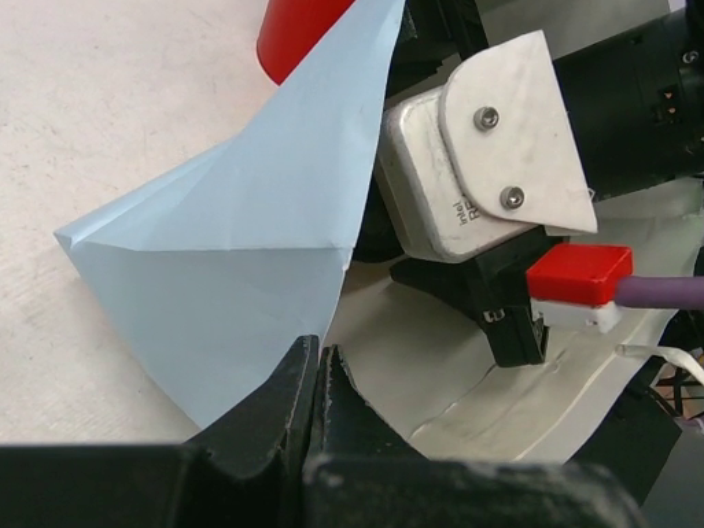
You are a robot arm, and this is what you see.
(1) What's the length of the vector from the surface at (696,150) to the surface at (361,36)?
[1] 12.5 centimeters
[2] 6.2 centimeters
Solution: [1] 12.5 centimeters
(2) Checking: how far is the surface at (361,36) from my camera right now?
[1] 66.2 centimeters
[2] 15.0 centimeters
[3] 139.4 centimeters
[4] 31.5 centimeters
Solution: [2] 15.0 centimeters
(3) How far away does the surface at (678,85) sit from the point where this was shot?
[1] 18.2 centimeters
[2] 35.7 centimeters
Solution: [1] 18.2 centimeters
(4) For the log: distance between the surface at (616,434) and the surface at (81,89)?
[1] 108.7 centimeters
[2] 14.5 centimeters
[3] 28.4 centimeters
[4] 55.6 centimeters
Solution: [4] 55.6 centimeters
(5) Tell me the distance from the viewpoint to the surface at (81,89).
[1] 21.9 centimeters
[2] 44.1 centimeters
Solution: [2] 44.1 centimeters
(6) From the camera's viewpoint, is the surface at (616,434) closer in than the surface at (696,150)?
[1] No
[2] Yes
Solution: [1] No
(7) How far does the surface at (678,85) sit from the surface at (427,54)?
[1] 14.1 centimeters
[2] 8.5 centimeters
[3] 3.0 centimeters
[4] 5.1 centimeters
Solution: [2] 8.5 centimeters
